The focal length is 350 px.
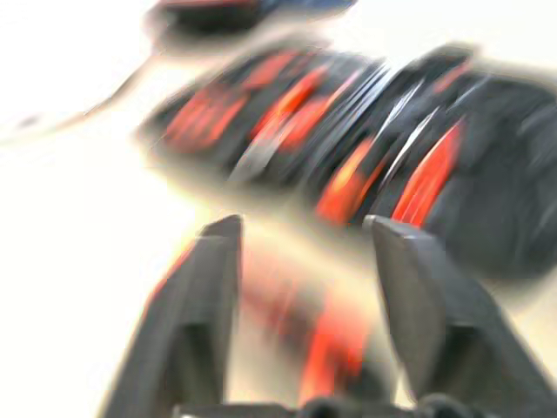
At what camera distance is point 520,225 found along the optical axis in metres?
0.180

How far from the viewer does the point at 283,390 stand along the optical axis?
5.24 inches

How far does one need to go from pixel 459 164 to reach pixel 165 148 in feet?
0.662

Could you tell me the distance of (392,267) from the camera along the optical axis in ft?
0.283

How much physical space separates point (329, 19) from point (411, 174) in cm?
40.0

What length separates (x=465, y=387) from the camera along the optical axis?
0.070 m

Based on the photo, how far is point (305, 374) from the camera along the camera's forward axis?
13.6 centimetres

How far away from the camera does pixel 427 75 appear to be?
0.947ft

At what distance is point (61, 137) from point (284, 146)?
8.00 inches

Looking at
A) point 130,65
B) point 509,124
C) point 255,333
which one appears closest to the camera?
point 255,333

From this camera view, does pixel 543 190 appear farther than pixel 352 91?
No

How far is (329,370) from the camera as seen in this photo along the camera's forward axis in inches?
5.38

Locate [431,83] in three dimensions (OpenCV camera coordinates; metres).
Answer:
(0.126, -0.105, 0.278)

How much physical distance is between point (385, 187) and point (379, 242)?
10.9 cm

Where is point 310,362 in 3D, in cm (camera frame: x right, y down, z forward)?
(1.4, 6.2, 14.0)

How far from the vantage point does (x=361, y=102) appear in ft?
0.837

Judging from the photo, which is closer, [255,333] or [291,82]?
[255,333]

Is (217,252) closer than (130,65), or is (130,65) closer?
(217,252)

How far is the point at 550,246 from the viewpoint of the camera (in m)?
0.170

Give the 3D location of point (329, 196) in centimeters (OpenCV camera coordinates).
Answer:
(3.1, -0.9, 20.2)

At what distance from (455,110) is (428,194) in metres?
0.097

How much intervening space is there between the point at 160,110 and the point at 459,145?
224mm

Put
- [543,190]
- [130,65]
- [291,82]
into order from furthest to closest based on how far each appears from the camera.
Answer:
[130,65] > [291,82] > [543,190]
